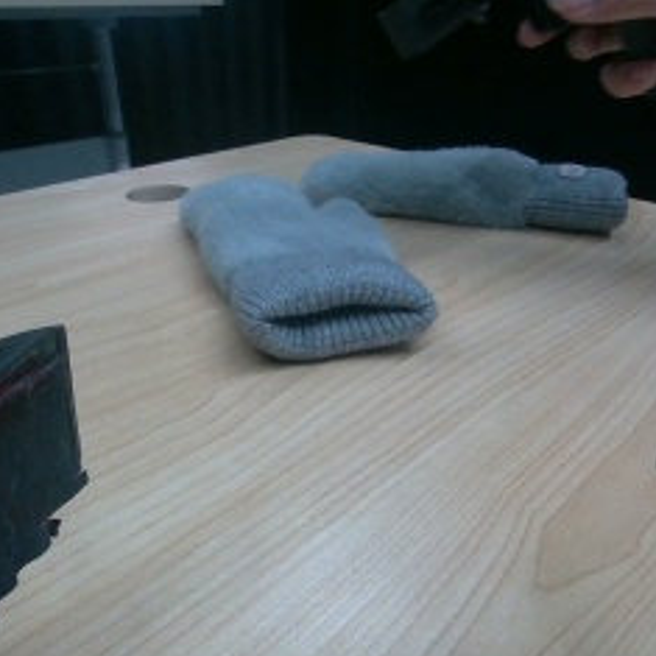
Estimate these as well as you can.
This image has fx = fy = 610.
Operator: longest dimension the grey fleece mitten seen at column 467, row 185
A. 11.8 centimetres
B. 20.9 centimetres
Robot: B.
